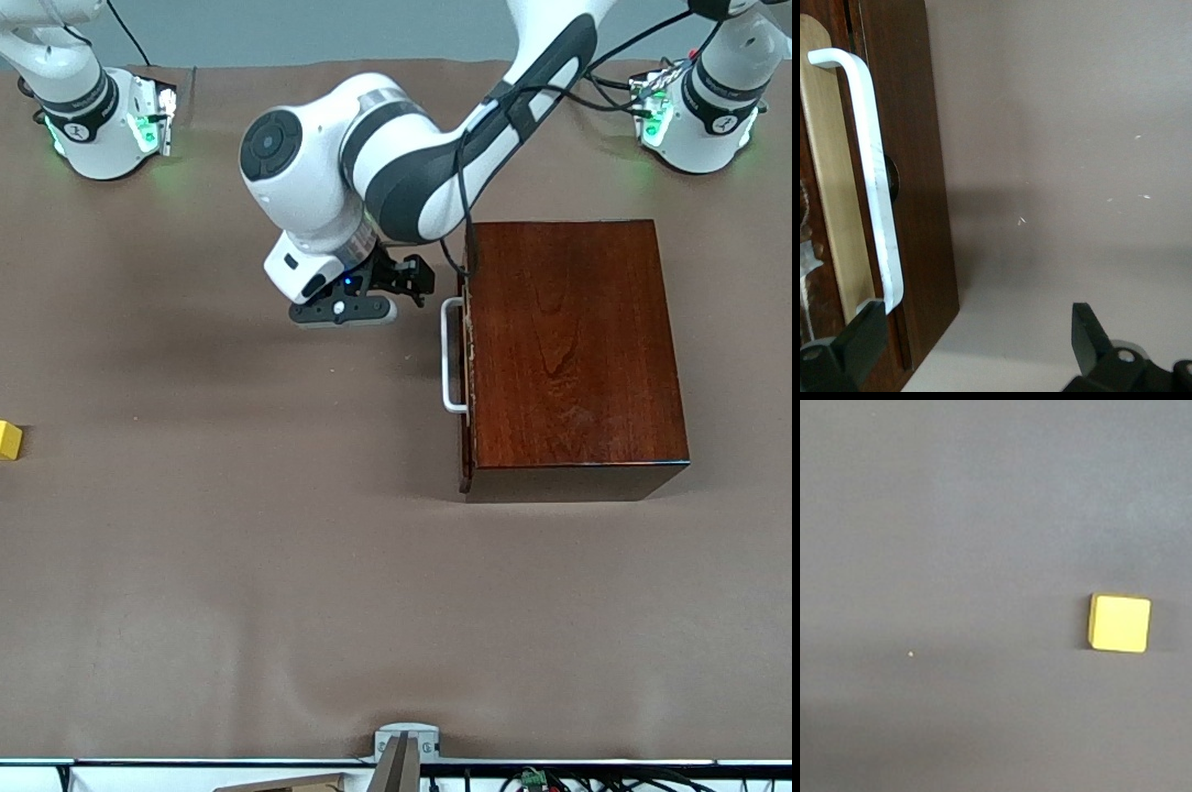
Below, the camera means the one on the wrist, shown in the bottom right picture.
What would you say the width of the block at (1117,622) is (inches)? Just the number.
2.2
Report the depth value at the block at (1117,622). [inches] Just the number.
23.2
